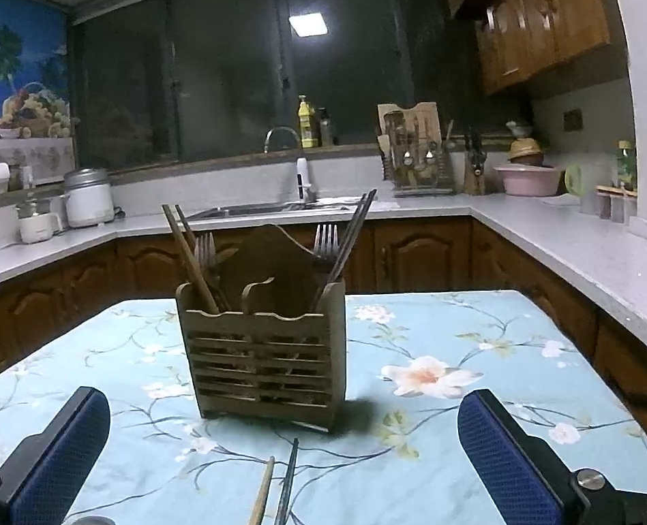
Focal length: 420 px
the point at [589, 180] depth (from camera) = 1120 mm.
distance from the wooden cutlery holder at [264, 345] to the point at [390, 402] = 143 mm.
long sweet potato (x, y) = Not in the image.
